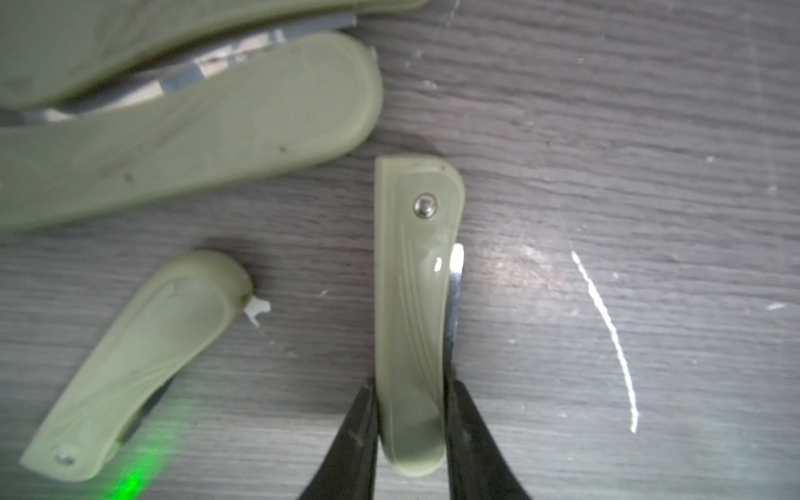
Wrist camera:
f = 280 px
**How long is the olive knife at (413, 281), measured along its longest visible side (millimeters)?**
Probably 88 millimeters.

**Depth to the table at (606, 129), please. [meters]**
Depth: 0.07 meters.

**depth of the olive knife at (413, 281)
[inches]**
I'd estimate 3 inches.

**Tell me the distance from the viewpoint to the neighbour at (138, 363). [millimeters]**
Approximately 76 millimeters.

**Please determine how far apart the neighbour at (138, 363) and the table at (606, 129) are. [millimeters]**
I'd say 134 millimeters.

